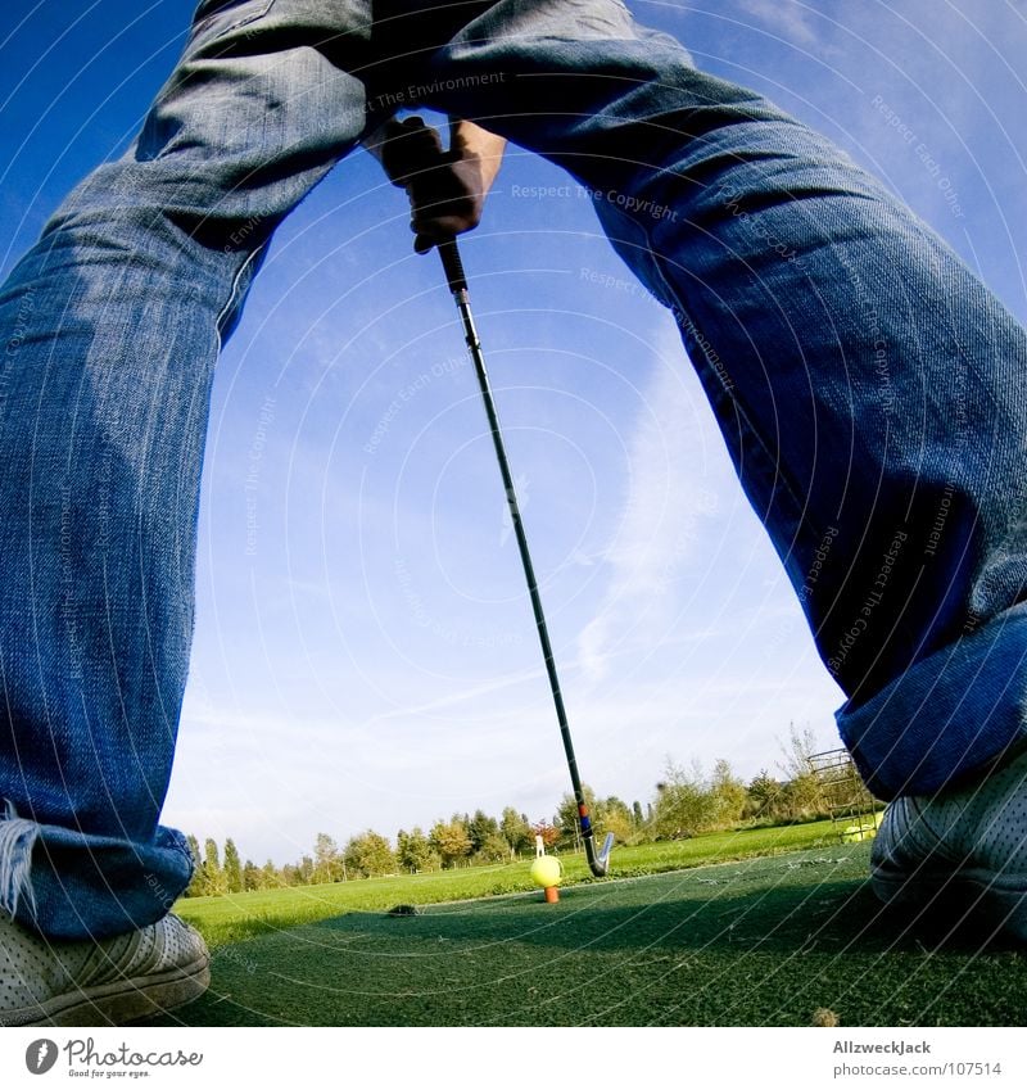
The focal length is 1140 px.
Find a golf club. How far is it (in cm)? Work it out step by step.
Pixel: (525, 557)
Endpoints: (448, 244), (602, 876)
Size in pixels = sqrt((602 - 448)^2 + (876 - 244)^2) = 650 px
Physical size: about 72.0 cm
Distance = focal length * physical size / size in pixels = 1140 * 72.0 / 650 = 126.3 cm
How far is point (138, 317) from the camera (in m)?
0.733
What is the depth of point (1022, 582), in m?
0.708
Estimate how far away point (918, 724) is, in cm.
71.0
